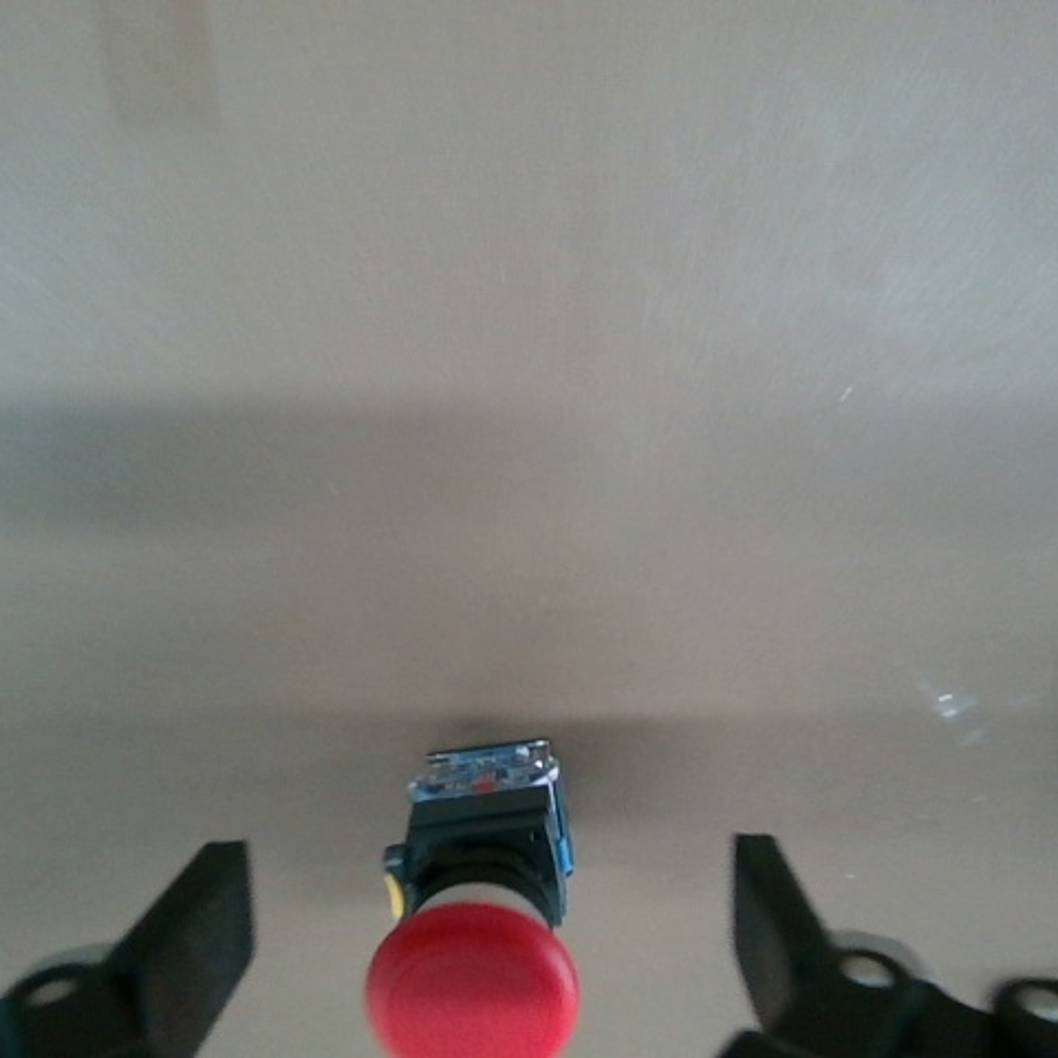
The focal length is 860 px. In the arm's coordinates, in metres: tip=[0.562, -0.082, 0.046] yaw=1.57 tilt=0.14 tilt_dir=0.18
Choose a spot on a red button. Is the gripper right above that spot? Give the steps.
Red button: pixel (470, 979)
Where the gripper would land: (495, 861)
Offset right in the picture ≈ -0.005 m
Offset up in the picture ≈ -0.012 m
Picture right, in the arm's axes = (cos(yaw), sin(yaw)) = (cos(1.57), sin(1.57)) = (0.001, 1.000)
Picture up, in the arm's axes = (-sin(yaw), cos(yaw)) = (-1.000, 0.001)
Move = offset right * picture right + offset up * picture up = -0.005 * (0.001, 1.000) + (-0.012) * (-1.000, 0.001) = (0.012, -0.005) m
Target = tip + move = (0.562, -0.082) + (0.012, -0.005) = (0.574, -0.087) m
Length of the move = sqrt(0.012^2 + (-0.005)^2) = 0.013 m
Lined up (within 0.02 m)? 0.013 < 0.02, so yes
